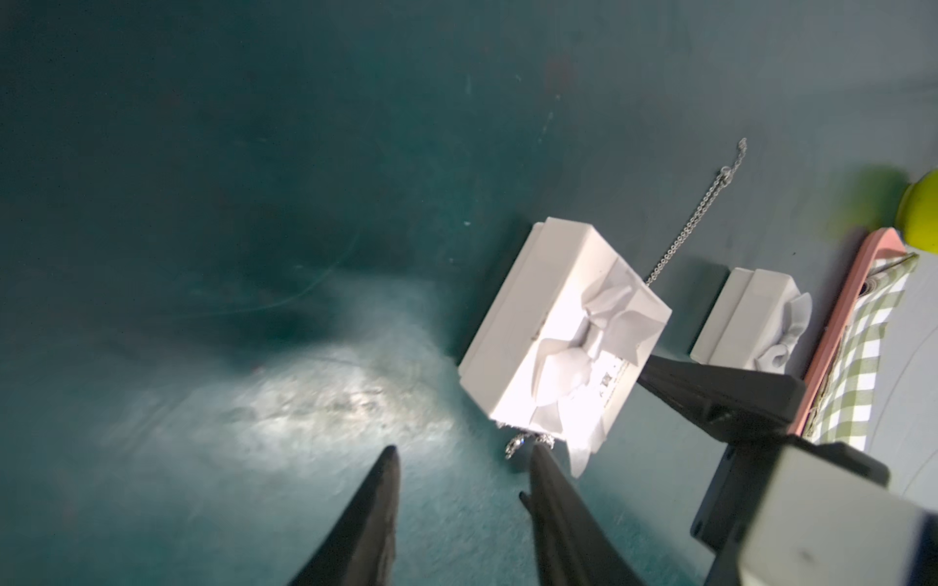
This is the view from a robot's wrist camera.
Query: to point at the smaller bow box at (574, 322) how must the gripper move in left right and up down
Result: Right by 4.0 cm, up by 2.1 cm
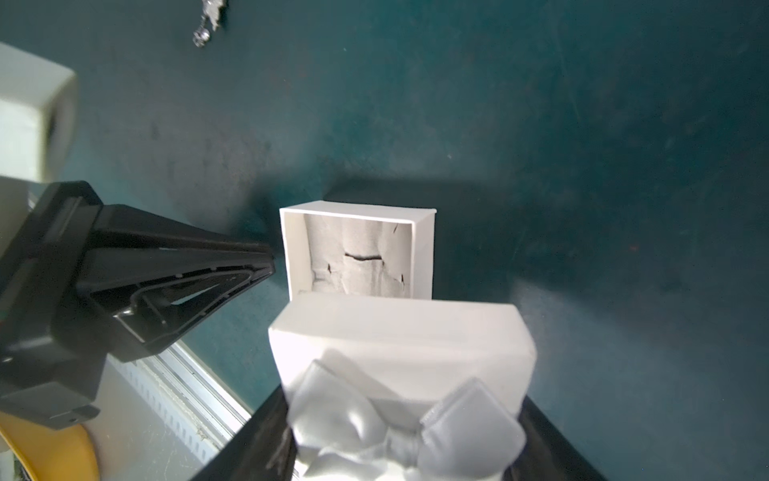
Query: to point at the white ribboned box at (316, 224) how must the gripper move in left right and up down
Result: Left by 4.5 cm, up by 2.3 cm
